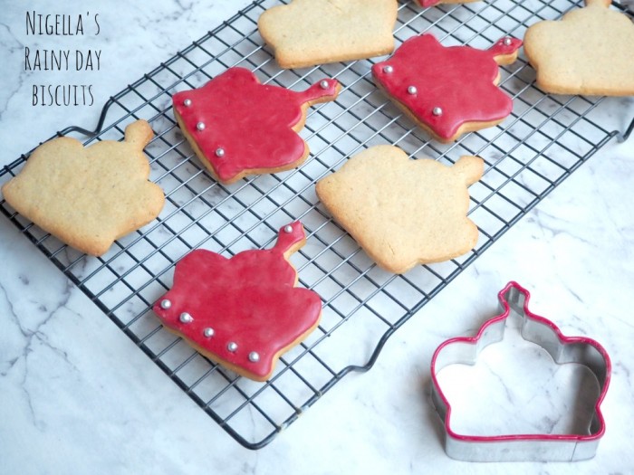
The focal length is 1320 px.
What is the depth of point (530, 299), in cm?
65.0
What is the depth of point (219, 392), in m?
0.619
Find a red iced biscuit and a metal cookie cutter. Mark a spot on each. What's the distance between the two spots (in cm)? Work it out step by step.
Red iced biscuit: pixel (242, 305), depth ≈ 62.6 cm
Metal cookie cutter: pixel (556, 352), depth ≈ 63.4 cm
Difference across the image ≈ 15.3 cm
Depth difference = 63.4 - 62.6 = 0.8 cm
Straight-line distance = sqrt(difference across the image^2 + depth difference^2) = sqrt(15.3^2 + 0.8^2) = 15.3 cm
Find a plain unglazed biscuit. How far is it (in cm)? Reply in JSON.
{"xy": [403, 206], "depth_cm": 65.5}
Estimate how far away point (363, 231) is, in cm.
64.8
